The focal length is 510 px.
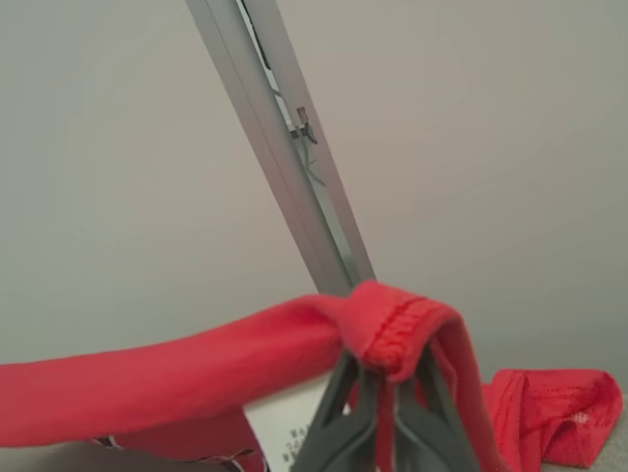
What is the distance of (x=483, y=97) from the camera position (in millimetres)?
420

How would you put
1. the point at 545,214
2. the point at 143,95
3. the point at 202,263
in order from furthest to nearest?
the point at 202,263
the point at 143,95
the point at 545,214

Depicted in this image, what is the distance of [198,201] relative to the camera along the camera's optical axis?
0.57 m

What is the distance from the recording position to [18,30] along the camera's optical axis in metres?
0.54

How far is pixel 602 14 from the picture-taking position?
366mm

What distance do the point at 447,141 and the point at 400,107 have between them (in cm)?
5.0

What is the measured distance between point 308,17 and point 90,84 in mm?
233

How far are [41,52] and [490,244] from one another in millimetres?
468

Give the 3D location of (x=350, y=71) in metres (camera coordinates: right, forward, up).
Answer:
(0.031, 0.455, 0.138)

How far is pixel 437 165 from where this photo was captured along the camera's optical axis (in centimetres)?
46.1

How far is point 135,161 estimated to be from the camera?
0.56 meters

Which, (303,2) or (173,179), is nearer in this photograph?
(303,2)

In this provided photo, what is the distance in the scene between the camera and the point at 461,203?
0.47 m

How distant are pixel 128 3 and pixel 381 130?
0.25 m

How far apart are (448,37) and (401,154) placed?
103 mm

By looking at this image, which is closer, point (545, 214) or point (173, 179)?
point (545, 214)

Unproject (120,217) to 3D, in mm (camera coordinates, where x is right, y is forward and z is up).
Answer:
(-214, 607, 17)

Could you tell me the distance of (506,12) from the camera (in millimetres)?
390

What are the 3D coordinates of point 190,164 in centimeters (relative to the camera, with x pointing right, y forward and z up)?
(-12.3, 54.9, 6.9)

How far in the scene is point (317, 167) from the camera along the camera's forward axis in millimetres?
512

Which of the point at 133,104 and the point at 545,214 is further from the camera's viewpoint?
the point at 133,104

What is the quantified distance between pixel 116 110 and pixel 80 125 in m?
0.05

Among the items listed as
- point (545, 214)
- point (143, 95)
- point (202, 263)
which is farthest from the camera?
point (202, 263)
